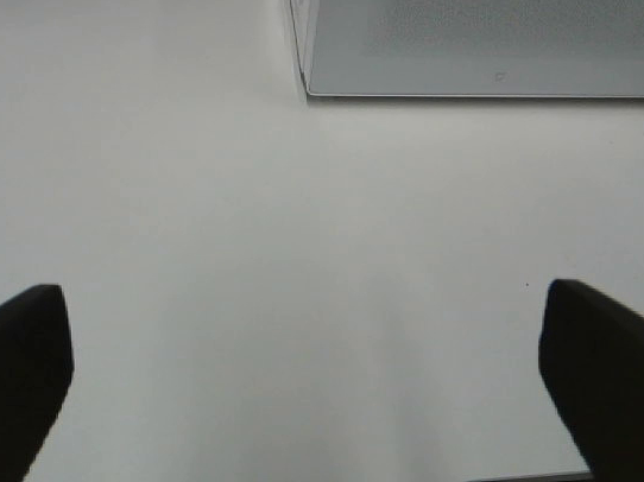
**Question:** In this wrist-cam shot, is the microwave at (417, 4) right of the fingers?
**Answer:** Yes

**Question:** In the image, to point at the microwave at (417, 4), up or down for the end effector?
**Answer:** Up

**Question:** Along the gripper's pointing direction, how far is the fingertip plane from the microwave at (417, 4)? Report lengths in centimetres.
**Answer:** Approximately 35.3 cm

